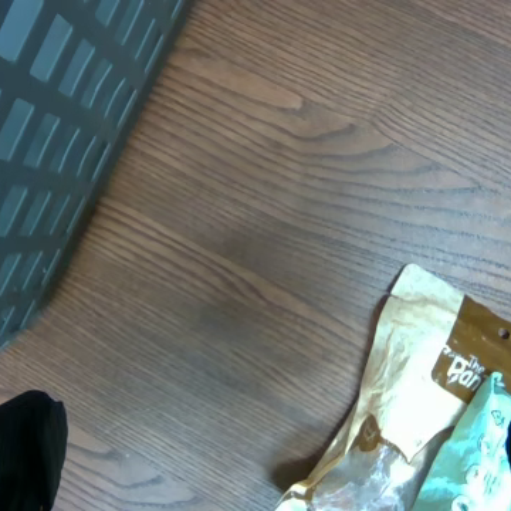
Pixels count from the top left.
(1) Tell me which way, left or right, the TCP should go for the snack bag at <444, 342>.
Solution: The answer is right.
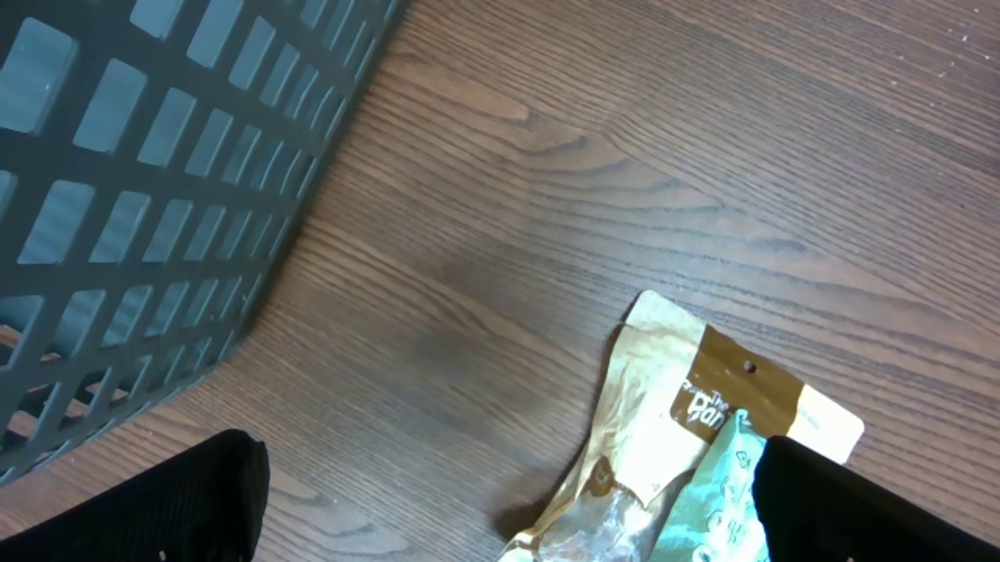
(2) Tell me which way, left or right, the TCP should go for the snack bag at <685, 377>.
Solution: The answer is right.
